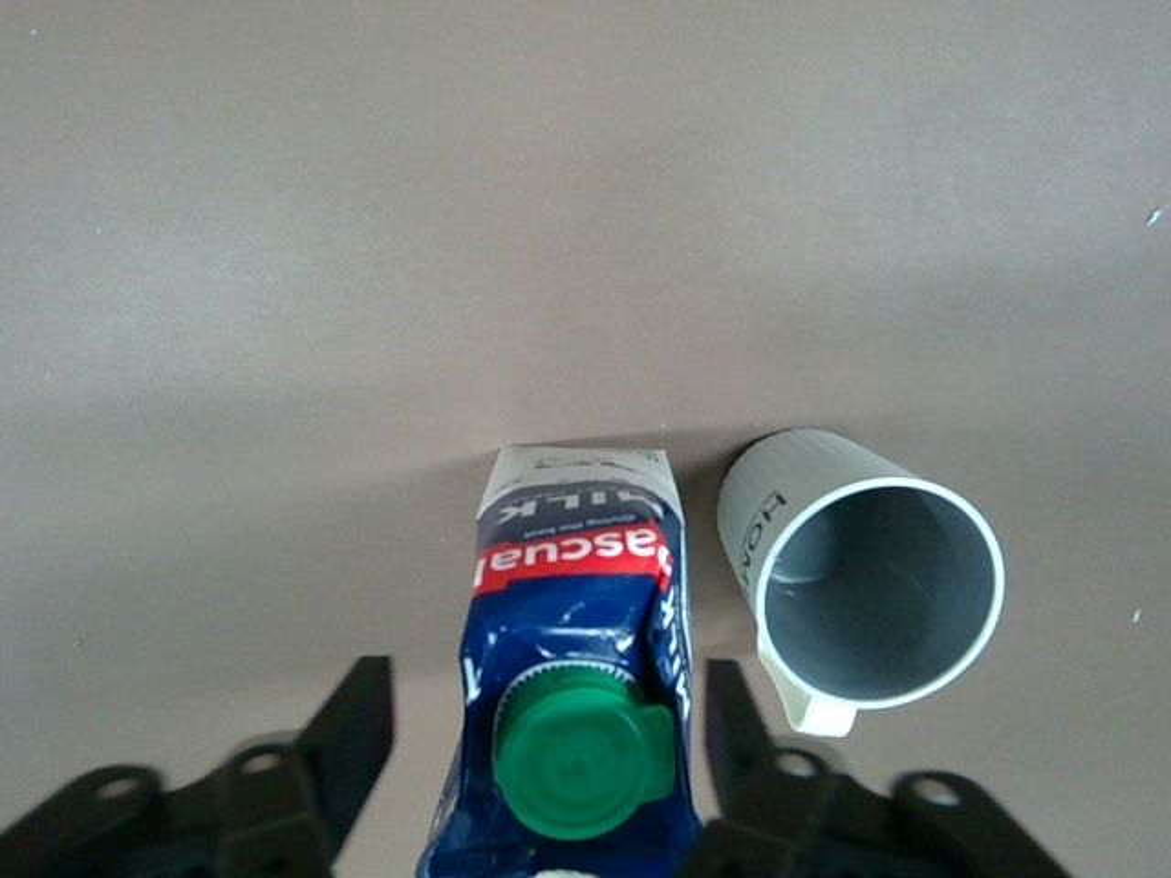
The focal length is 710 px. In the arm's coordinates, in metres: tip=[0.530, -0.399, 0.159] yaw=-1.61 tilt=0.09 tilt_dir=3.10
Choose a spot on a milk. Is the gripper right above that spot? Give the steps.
Milk: at (577, 659)
Going straight down, the gripper lands at: (546, 714)
Gap right in the image ~ 0.008 m
Gap up in the image ~ 0.024 m
Image right, in the arm's axes = (cos(yaw), sin(yaw)) = (cos(-1.61), sin(-1.61)) = (-0.039, -0.999)
Image up, in the arm's axes = (-sin(yaw), cos(yaw)) = (0.999, -0.039)
Move = gap right * image right + gap up * image up = 0.008 * (-0.039, -0.999) + 0.024 * (0.999, -0.039) = (0.024, -0.009) m
Target = tip + move = (0.530, -0.399) + (0.024, -0.009) = (0.554, -0.408) m
Distance to move = sqrt(0.024**2 + (-0.009)**2) = 0.026 m
Lined up (within 0.02 m)? 0.026 >= 0.02, so no
